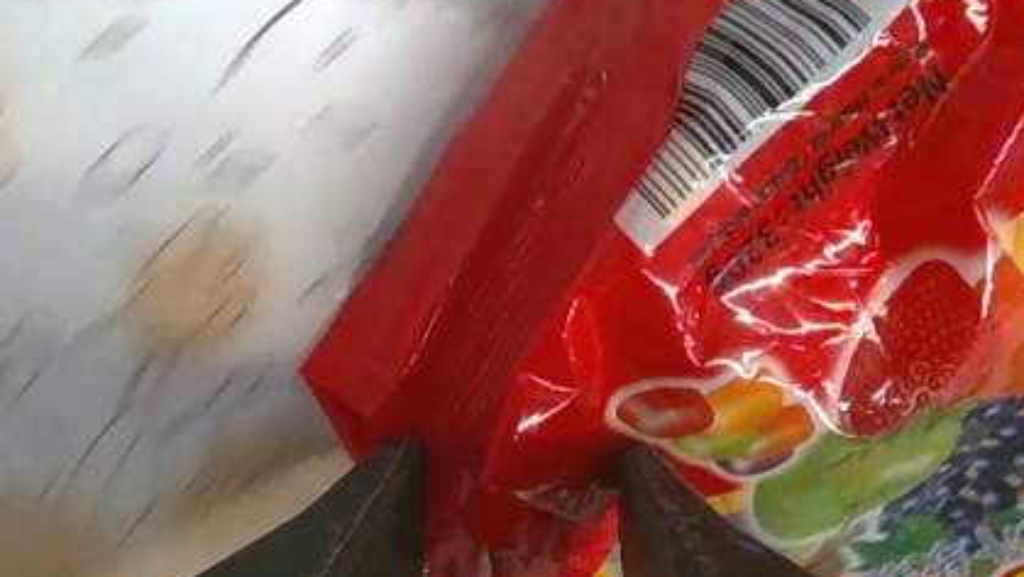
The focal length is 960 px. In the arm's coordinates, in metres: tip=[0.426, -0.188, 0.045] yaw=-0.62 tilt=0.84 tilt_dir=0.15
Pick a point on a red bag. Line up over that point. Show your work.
Red bag: pixel (783, 294)
Where the gripper would land: (519, 462)
Gap right in the picture ≈ 0.022 m
Gap up in the picture ≈ 0.030 m
Picture right, in the arm's axes = (cos(yaw), sin(yaw)) = (cos(-0.62), sin(-0.62)) = (0.814, -0.581)
Picture up, in the arm's axes = (-sin(yaw), cos(yaw)) = (0.581, 0.814)
Move = gap right × picture right + gap up × picture up = 0.022 × (0.814, -0.581) + 0.030 × (0.581, 0.814) = (0.035, 0.012) m
Target = tip + move = (0.426, -0.188) + (0.035, 0.012) = (0.461, -0.176) m
Length of the move = √(0.035² + 0.012²) = 0.037 m
Lined up before moving (within 0.02 m)? 0.037 ≥ 0.02, so no
